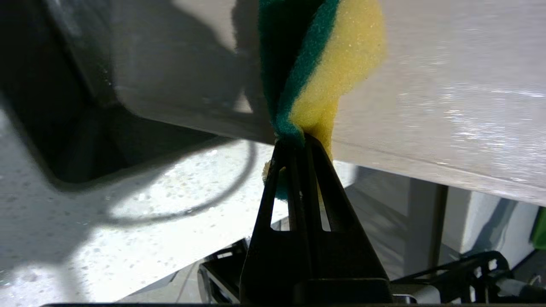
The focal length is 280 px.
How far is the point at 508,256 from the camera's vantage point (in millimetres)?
637

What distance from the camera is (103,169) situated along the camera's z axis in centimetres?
20.2

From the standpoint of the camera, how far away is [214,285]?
655 millimetres

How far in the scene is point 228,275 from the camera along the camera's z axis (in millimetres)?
621

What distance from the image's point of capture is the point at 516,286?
0.465 meters

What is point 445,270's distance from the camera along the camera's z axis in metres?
0.493

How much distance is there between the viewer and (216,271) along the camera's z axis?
650mm

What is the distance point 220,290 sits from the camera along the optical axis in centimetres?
62.8

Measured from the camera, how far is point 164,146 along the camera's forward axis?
0.708 ft
